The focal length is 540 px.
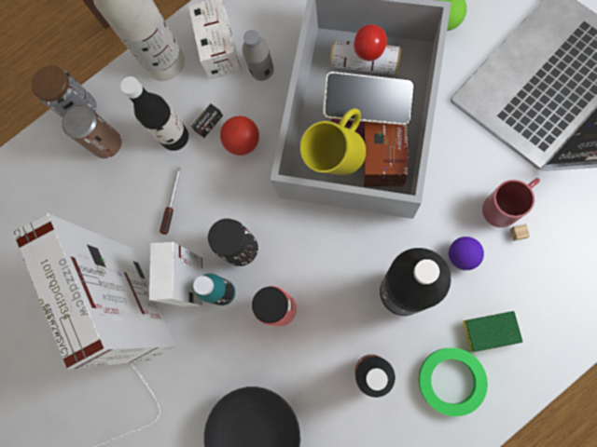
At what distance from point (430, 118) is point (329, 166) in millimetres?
196

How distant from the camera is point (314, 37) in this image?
1090mm

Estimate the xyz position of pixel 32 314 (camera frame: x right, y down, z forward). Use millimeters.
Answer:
(-518, 177, 1047)

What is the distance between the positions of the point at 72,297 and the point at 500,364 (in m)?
0.713

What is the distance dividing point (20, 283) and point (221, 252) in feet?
1.491

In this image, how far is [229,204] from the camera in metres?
1.056

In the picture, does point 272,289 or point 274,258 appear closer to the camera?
point 272,289

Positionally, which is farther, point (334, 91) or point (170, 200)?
point (170, 200)

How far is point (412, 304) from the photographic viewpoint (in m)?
0.748

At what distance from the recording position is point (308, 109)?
3.541ft

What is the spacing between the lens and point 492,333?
3.057ft

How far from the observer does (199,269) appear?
1.011 m

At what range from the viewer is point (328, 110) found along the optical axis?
0.931 meters

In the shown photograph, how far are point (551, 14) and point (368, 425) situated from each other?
864 mm

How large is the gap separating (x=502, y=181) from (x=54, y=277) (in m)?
0.786

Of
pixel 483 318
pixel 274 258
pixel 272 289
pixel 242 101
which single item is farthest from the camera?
pixel 242 101

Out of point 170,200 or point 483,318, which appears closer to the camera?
point 483,318

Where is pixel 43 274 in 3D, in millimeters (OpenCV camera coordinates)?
(-352, 70, 743)

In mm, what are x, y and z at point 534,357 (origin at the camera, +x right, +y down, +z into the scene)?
(413, 235, 945)

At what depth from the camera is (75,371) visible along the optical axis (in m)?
1.016

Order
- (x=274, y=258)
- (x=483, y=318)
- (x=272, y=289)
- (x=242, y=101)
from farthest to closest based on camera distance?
1. (x=242, y=101)
2. (x=274, y=258)
3. (x=483, y=318)
4. (x=272, y=289)

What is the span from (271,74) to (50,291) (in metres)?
0.611

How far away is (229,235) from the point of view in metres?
0.909
